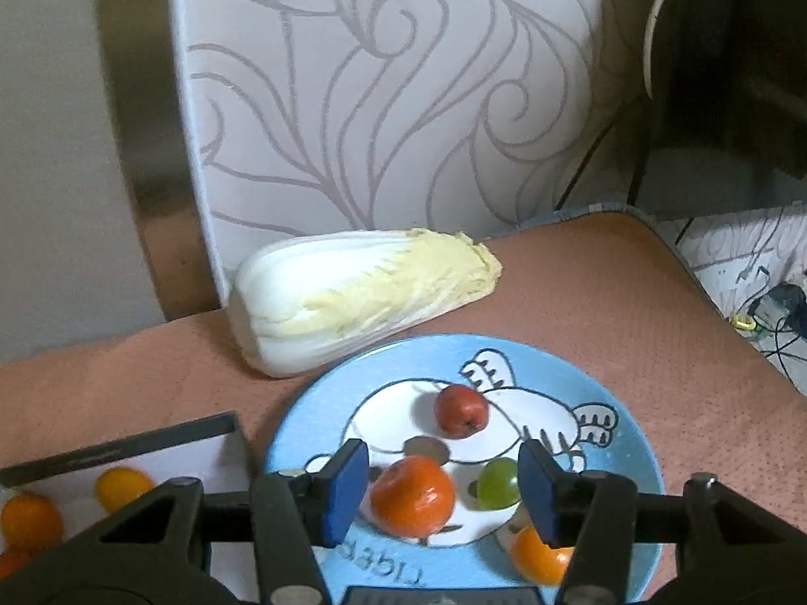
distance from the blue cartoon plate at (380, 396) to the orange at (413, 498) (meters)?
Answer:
The segment joining the blue cartoon plate at (380, 396) and the orange at (413, 498) has a length of 0.086 m.
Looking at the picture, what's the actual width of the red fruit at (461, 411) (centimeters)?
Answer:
The real width of the red fruit at (461, 411) is roughly 2.9 cm.
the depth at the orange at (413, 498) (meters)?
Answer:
The estimated depth of the orange at (413, 498) from the camera is 0.216 m.
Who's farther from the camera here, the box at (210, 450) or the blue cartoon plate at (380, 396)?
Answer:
Between the blue cartoon plate at (380, 396) and the box at (210, 450), the one that lies farther from the camera is the blue cartoon plate.
